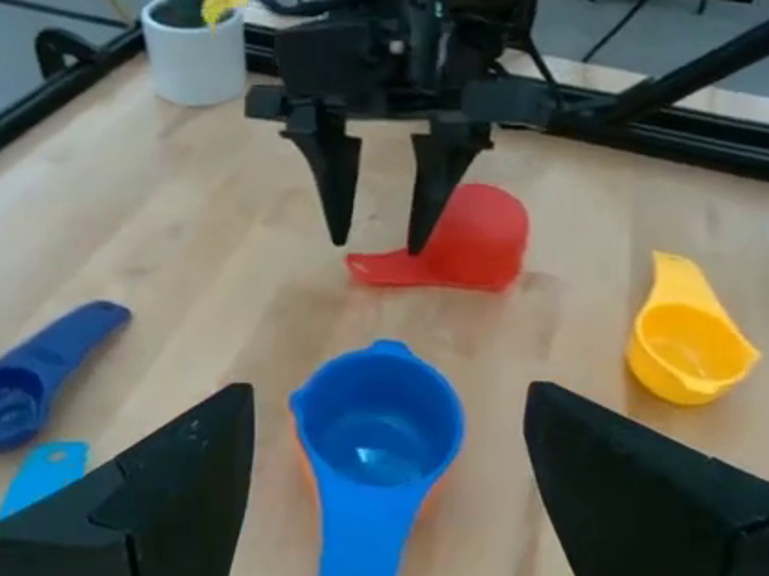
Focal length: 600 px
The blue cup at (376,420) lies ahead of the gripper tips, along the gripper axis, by 7.8 inches.
